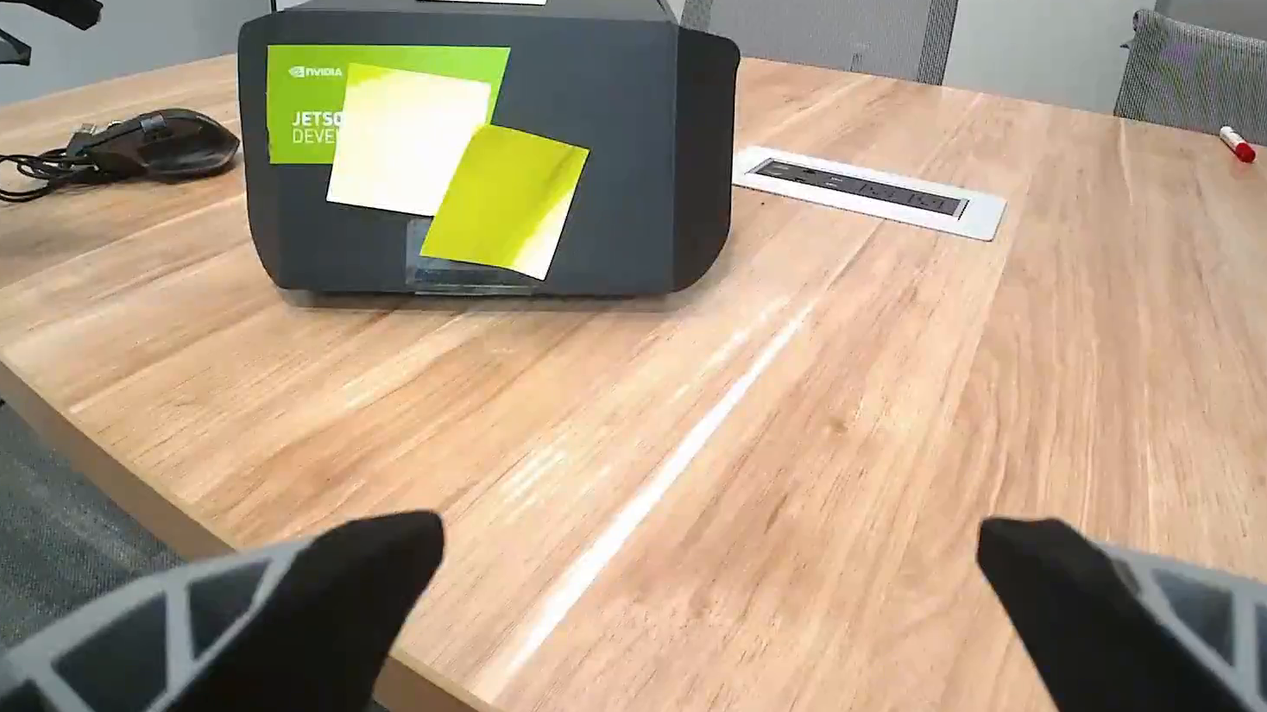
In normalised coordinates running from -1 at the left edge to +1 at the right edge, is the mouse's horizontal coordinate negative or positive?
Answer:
Negative.
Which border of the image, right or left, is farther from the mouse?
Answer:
Right.
